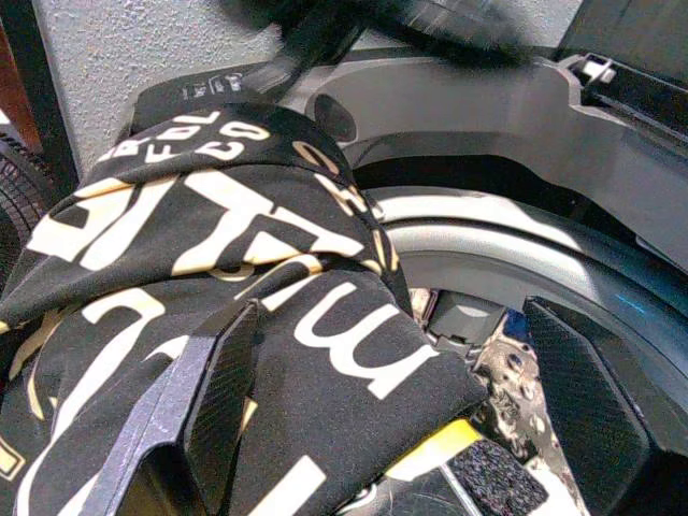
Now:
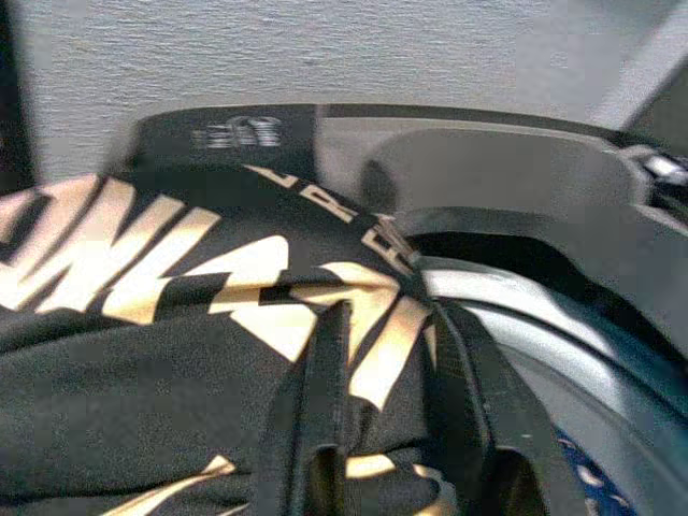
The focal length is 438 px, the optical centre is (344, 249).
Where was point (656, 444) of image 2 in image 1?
[625, 320]
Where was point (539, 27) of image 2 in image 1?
out of view
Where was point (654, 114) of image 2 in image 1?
[583, 26]
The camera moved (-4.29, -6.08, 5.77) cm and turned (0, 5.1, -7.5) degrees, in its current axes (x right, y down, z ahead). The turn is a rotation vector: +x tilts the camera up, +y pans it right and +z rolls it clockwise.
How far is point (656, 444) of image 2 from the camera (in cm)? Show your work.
In image 1: (625, 320)
Lens distortion: small
Corrected for the turn = (625, 320) rotated by (0, -5.1, 7.5) degrees = (562, 348)
Disparity in y = 348 - 444 = -96 px
Pixels from centre = 348 - 249 = 99 px
Depth = (focal length × move down - pixels from centre × move ahead) / disparity = (438 × (-6.08) - 99 × 5.77) / (-96) = (-2663.04 - 571.23) / (-96) = -3234.27 / (-96) = 33.7 cm
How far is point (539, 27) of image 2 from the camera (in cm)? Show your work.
In image 1: out of view, so can't triangulate
Depth ≈ 44.1 cm
